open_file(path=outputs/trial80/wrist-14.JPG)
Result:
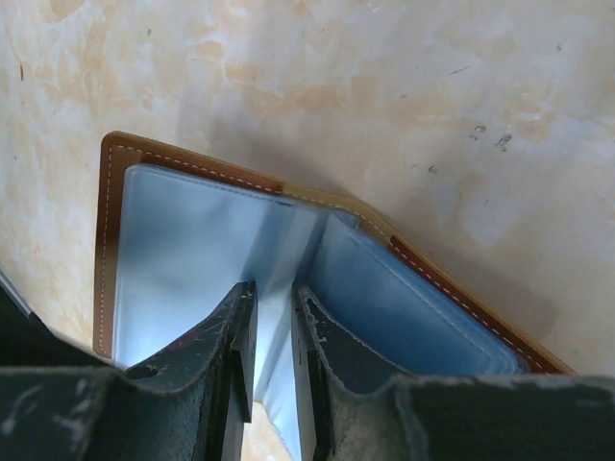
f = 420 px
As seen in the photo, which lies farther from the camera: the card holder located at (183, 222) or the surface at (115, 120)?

The surface at (115, 120)

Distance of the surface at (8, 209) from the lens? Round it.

30 cm

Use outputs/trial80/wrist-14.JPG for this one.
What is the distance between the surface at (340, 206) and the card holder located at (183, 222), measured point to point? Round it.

5 cm

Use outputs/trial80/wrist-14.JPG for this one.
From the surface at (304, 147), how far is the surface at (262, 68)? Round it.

3 cm

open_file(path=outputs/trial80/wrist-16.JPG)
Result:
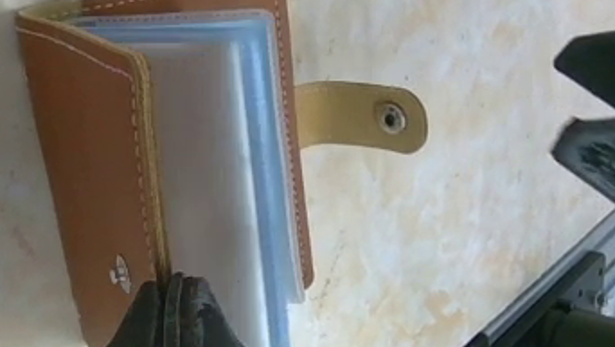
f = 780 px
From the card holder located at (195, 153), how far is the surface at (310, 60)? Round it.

13 cm

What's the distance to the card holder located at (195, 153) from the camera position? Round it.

19 cm

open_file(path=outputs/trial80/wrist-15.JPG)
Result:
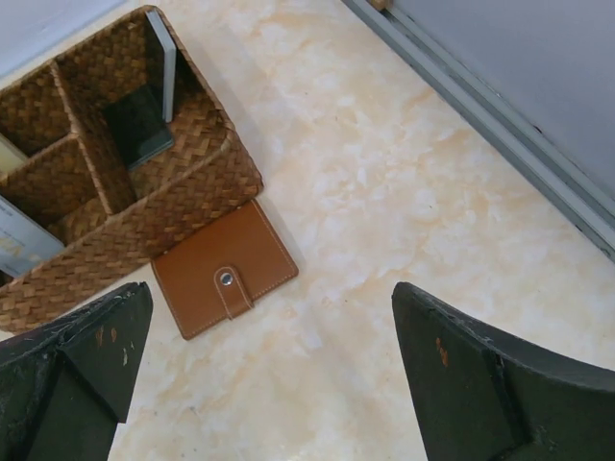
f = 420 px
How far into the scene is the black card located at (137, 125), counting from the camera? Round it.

41 cm

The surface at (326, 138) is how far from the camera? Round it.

38 cm

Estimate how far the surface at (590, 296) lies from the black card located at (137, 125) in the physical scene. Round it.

41 cm

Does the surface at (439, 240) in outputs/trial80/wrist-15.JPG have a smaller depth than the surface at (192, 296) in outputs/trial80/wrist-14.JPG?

No

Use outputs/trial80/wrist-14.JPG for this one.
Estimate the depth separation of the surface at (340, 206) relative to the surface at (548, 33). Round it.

4 cm

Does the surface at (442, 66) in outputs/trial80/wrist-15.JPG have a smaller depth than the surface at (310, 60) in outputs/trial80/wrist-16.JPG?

No

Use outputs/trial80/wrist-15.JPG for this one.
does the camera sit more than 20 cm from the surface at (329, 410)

Yes

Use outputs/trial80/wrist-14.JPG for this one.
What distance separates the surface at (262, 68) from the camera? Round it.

14 cm

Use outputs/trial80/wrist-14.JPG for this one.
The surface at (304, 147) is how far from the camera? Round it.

14 cm

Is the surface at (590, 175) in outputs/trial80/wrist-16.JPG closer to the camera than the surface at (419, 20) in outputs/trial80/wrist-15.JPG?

Yes

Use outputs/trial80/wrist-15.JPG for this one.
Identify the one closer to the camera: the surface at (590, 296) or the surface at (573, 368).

The surface at (573, 368)

